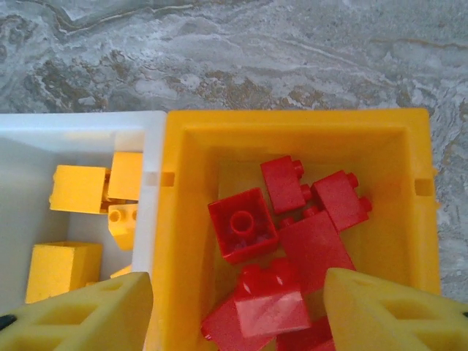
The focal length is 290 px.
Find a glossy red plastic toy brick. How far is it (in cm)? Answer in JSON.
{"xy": [333, 191], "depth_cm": 16.6}
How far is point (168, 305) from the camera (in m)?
0.13
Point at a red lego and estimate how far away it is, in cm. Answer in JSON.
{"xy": [244, 227], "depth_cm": 17.2}
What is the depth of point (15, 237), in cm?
18.2
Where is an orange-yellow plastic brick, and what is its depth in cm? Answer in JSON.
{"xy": [63, 266], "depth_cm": 18.7}
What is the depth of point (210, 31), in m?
0.23
